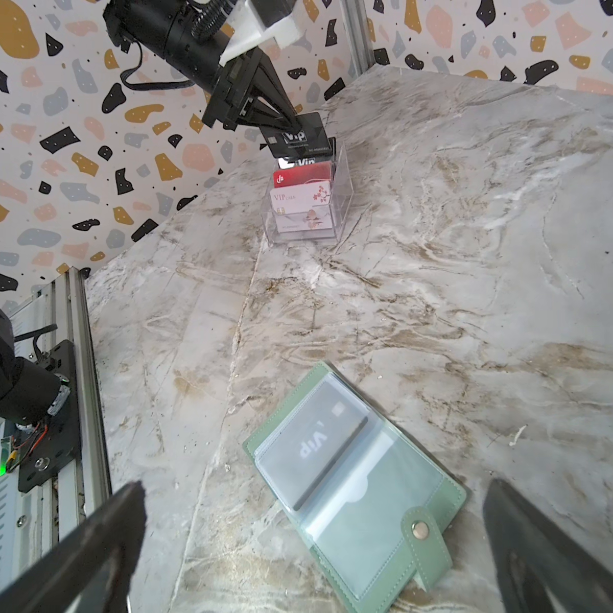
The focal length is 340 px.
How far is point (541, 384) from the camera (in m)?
0.26
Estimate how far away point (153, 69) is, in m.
0.59
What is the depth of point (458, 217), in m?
0.39
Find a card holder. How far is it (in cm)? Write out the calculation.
Location: (358, 494)
Edge pixels: (266, 420), (438, 578)
Size in pixels = √((438 - 266)² + (578 - 420)²) = 234 px
Real size ≈ 16.8 cm
Depth = focal length × real size / size in pixels = 340 × 16.8 / 234 = 24.4 cm
